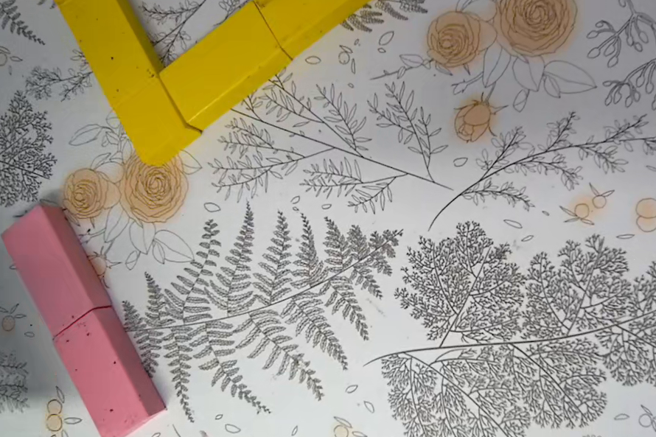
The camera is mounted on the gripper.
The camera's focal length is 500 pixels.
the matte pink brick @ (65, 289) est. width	1.4 inches
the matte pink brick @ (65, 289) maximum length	2.4 inches
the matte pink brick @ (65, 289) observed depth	10.4 inches
